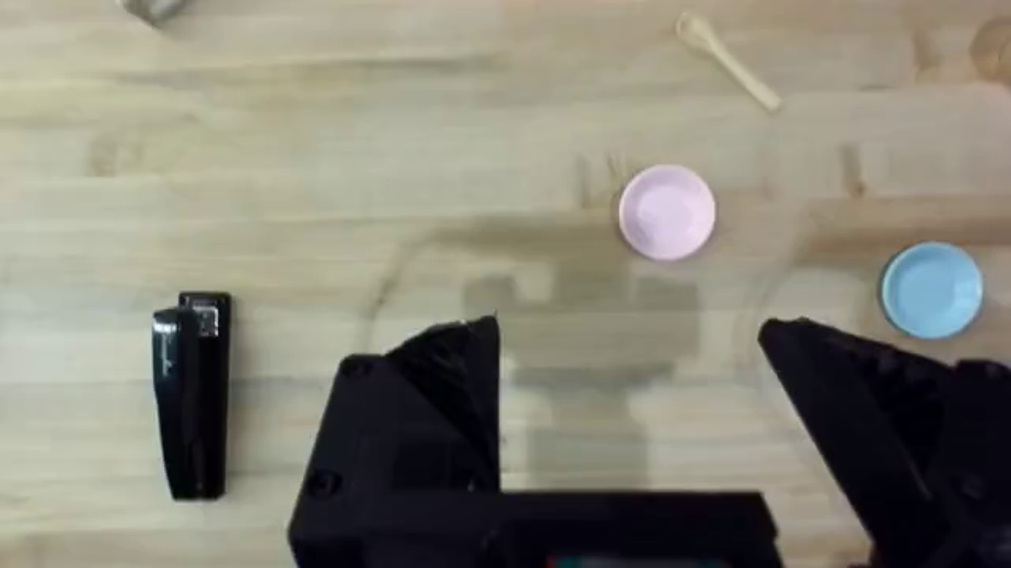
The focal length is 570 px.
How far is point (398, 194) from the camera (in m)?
0.500
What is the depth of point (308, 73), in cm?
50.1
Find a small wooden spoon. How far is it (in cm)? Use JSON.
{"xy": [725, 59], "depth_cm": 48.2}
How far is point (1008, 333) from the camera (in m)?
0.481
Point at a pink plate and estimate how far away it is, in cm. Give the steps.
Location: (667, 212)
Opposite edges: (618, 213), (716, 213)
Span in pixels = 716 - 618 = 98 px
Physical span ~ 8.1 cm
Depth = focal length * physical span / span in pixels = 570 * 8.1 / 98 = 47.1 cm
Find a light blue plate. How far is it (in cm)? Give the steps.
Location: (931, 287)
Opposite edges: (877, 290), (983, 290)
Span in pixels = 983 - 877 = 106 px
Physical span ~ 8.4 cm
Depth = focal length * physical span / span in pixels = 570 * 8.4 / 106 = 45.2 cm
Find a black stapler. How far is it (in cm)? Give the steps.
Location: (191, 393)
Opposite edges: (191, 292), (191, 499)
Span in pixels = 499 - 292 = 207 px
Physical span ~ 17.4 cm
Depth = focal length * physical span / span in pixels = 570 * 17.4 / 207 = 47.9 cm
